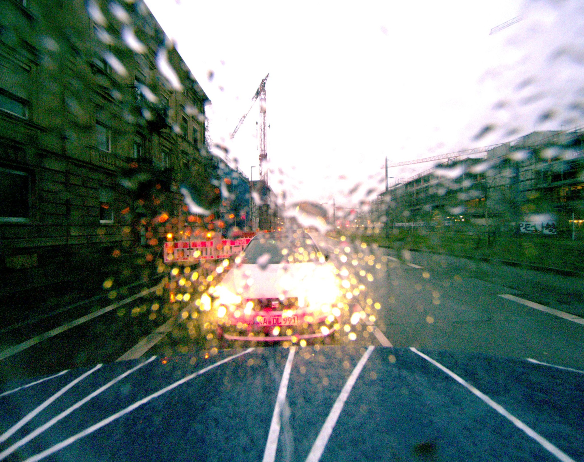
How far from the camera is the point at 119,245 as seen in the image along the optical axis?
1236 centimetres

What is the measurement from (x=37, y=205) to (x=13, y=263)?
2.17 meters

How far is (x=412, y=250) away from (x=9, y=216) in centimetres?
1688

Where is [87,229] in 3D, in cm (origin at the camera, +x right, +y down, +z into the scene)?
(-918, -5, 1055)

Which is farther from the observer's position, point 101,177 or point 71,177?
point 101,177

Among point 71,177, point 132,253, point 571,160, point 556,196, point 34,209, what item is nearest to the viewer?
point 34,209

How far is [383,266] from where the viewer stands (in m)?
8.98

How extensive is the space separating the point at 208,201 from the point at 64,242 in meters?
16.0

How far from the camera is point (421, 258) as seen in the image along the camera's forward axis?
10.5m

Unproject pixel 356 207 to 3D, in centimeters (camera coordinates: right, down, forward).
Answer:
(1193, -433, 4243)

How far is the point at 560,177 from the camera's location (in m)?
40.1

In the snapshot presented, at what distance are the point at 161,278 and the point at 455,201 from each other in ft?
250

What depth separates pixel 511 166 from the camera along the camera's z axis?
4960 cm

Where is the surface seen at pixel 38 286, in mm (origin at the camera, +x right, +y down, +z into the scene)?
(-7111, 1551, 6600)

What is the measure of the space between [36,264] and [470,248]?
2193cm

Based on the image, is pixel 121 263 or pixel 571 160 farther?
pixel 571 160

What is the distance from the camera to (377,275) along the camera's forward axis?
7.45 m

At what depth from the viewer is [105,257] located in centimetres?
1143

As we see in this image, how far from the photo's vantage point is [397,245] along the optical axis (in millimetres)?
16885

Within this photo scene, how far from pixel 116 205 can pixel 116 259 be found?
2.93 metres

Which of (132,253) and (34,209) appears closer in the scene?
(34,209)

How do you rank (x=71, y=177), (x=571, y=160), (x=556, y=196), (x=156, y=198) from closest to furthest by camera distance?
(x=71, y=177), (x=156, y=198), (x=571, y=160), (x=556, y=196)

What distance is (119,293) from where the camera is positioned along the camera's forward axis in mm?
6422
